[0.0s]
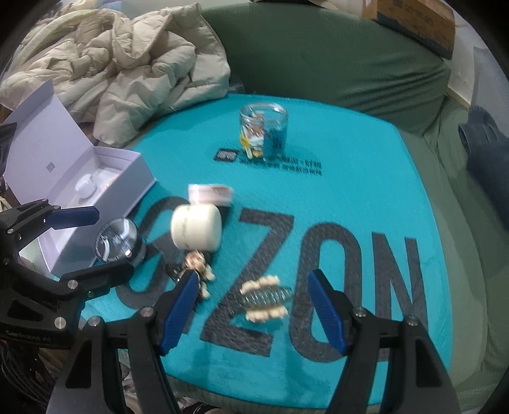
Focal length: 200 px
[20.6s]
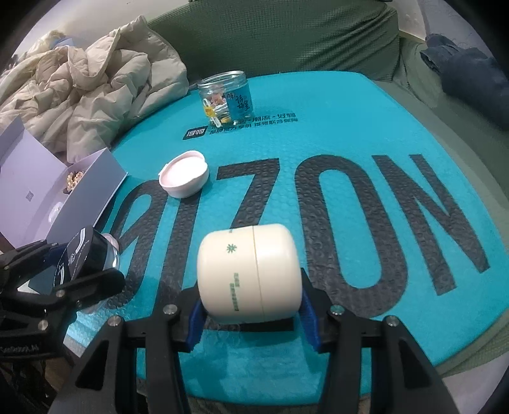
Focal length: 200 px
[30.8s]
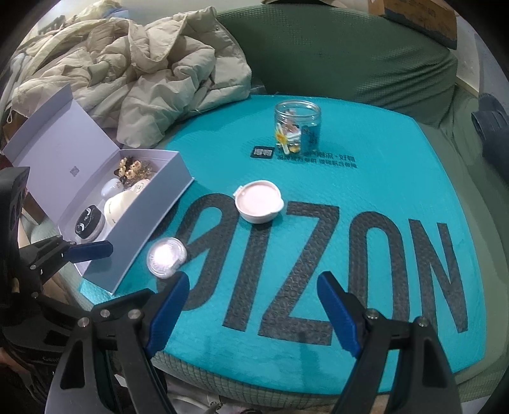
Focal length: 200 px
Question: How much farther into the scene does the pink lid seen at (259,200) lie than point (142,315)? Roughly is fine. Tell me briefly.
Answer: Estimated 18 centimetres.

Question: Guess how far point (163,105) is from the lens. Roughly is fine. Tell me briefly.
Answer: 38 centimetres, roughly.

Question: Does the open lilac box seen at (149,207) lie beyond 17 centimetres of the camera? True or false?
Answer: True.

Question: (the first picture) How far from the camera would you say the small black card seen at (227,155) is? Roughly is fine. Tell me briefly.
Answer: 33 centimetres or so.

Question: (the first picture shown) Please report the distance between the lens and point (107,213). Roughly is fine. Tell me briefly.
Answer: About 22 centimetres.

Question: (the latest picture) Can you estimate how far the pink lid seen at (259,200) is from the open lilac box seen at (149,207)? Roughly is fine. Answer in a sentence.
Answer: I'd say 15 centimetres.

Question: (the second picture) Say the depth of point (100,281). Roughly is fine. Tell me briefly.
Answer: Approximately 9 centimetres.

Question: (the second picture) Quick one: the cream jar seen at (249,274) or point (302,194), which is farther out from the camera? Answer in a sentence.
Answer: It's point (302,194).

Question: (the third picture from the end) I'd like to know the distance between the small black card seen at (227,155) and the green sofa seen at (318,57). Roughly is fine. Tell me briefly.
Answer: Close to 41 centimetres.

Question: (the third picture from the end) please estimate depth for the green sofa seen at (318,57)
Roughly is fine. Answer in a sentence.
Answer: That's 38 centimetres.

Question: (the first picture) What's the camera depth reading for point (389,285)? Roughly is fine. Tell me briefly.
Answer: 19 centimetres, roughly.

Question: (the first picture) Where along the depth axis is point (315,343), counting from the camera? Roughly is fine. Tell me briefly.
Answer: Looks like 16 centimetres.

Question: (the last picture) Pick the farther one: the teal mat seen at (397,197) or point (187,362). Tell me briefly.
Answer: the teal mat seen at (397,197)

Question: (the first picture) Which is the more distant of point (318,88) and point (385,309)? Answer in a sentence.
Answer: That would be point (318,88).

